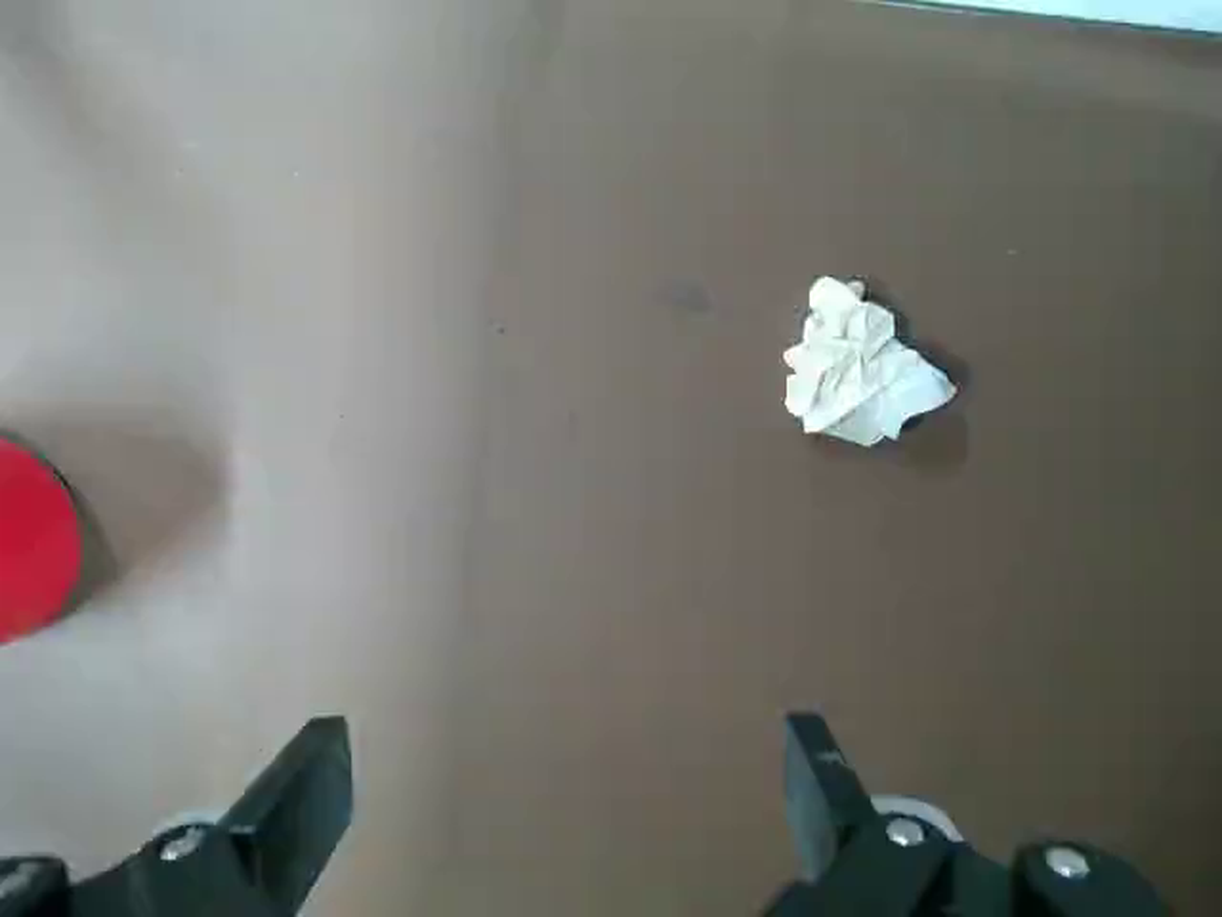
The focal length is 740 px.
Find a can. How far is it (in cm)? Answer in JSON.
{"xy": [29, 553], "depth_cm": 57.4}
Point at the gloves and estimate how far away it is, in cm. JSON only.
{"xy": [858, 367], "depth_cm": 60.8}
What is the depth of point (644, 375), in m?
0.632
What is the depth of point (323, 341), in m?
0.625
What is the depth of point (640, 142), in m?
0.615
